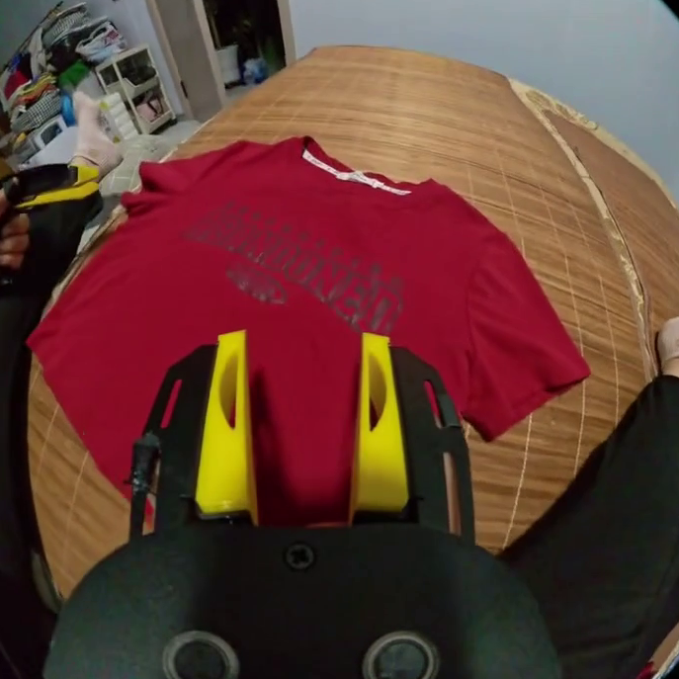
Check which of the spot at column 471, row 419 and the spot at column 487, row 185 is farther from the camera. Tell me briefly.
The spot at column 487, row 185, I'd say.
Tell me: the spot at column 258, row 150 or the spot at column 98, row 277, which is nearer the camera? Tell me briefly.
The spot at column 98, row 277 is nearer.
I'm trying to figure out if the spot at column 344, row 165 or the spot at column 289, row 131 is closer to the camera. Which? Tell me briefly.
Should be the spot at column 344, row 165.
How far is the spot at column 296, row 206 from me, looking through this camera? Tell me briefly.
About 0.354 m from the camera.
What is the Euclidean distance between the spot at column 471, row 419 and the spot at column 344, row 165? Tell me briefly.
I get 0.402 m.
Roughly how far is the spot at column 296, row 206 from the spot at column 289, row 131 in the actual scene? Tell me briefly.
approx 0.258 m
